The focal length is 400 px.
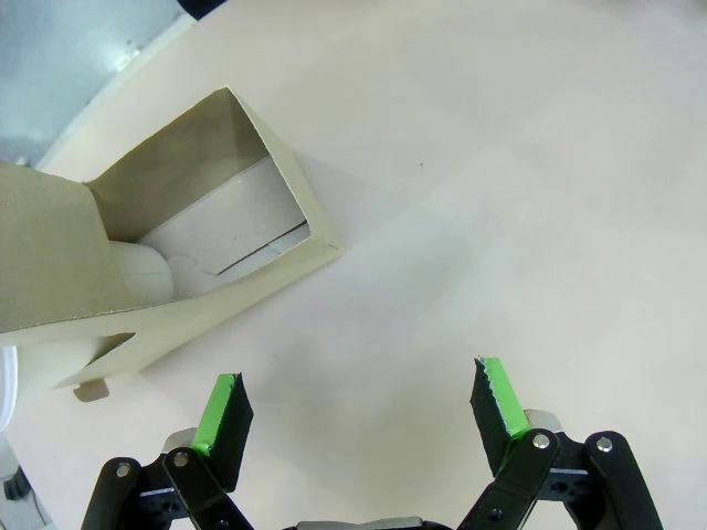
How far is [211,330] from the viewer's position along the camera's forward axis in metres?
0.254

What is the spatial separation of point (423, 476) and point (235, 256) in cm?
18.7

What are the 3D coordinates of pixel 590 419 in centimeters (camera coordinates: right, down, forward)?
(15.3, 9.6, 21.5)

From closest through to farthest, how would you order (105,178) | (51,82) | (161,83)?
1. (105,178)
2. (161,83)
3. (51,82)

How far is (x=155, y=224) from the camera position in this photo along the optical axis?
0.843ft

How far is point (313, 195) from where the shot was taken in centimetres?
24.8

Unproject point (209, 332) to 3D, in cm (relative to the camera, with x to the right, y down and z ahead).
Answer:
(-9.6, 4.2, 25.4)

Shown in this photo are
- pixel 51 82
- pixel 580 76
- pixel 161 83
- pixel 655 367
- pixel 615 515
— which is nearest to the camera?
pixel 615 515

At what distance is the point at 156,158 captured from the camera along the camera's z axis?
186mm

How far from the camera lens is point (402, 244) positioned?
241 mm

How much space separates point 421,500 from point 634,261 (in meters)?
0.209

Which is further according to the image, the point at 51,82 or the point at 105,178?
the point at 51,82

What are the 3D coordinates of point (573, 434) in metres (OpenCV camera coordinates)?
(0.142, 0.105, 0.215)

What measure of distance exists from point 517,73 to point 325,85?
13.5 cm

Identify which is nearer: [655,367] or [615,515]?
[615,515]

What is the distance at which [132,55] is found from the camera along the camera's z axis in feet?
4.494

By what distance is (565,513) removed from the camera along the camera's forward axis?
21.1cm

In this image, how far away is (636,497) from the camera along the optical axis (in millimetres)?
66

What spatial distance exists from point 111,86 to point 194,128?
1696 mm

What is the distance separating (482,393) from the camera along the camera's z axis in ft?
0.403

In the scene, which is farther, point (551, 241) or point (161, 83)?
point (161, 83)

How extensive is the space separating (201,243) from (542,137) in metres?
0.240

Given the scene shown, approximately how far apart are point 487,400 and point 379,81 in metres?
0.218
